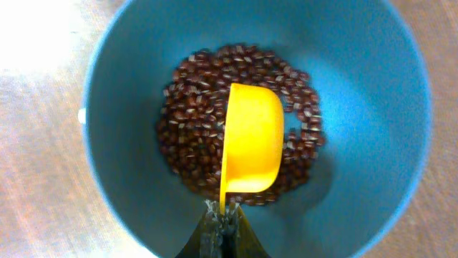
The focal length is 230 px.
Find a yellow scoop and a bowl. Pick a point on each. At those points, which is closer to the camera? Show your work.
Yellow scoop: at (253, 131), depth: about 11.3 cm
Bowl: at (344, 39), depth: about 13.7 cm
Compare the depths: 11.3 < 13.7
Answer: yellow scoop
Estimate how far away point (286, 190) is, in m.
0.172
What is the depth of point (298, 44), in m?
0.165
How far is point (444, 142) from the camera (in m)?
0.211
